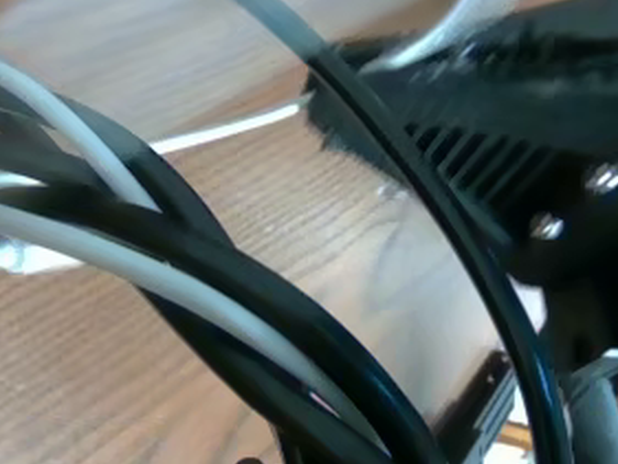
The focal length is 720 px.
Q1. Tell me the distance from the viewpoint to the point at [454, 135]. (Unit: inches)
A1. 6.1 in

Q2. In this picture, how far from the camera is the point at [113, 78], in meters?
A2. 0.217 m

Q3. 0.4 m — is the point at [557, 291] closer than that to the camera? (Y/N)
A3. Y

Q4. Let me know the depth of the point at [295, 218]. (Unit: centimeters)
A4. 31.9 cm

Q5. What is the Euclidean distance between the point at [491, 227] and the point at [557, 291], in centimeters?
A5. 2.7 cm

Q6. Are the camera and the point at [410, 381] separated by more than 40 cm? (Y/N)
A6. Y

